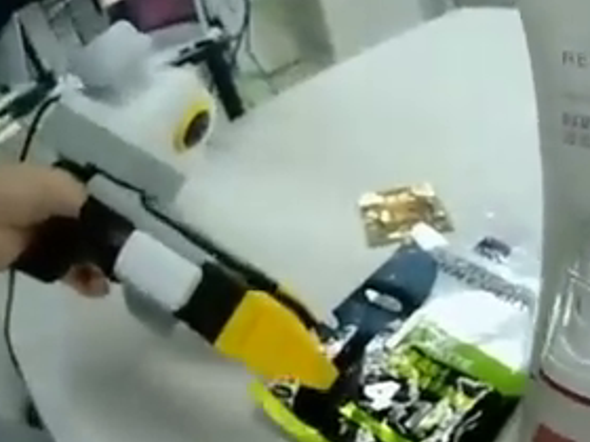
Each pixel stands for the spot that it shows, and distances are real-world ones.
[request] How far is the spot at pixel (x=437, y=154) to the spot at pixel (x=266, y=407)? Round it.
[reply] 28 cm.
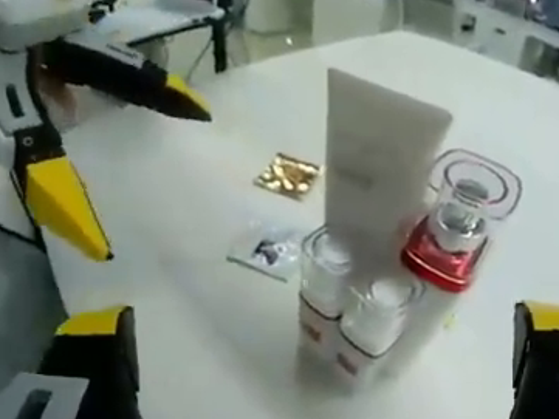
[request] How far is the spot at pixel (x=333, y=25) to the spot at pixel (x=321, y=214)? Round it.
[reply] 281 cm.
